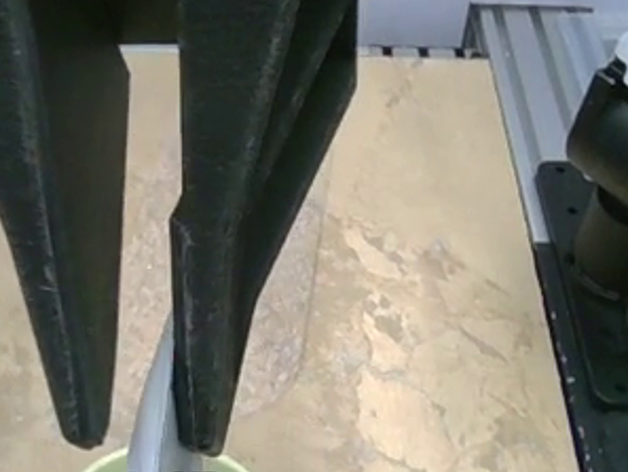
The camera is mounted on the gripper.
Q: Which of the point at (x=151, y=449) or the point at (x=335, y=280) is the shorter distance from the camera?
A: the point at (x=151, y=449)
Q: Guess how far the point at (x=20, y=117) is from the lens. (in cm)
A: around 12.1 cm
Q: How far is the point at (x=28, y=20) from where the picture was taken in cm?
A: around 11.7 cm
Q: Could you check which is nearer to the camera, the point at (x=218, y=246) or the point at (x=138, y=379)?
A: the point at (x=218, y=246)
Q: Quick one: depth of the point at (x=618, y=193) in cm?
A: around 49.5 cm
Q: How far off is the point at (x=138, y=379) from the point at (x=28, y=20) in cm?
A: around 41.4 cm
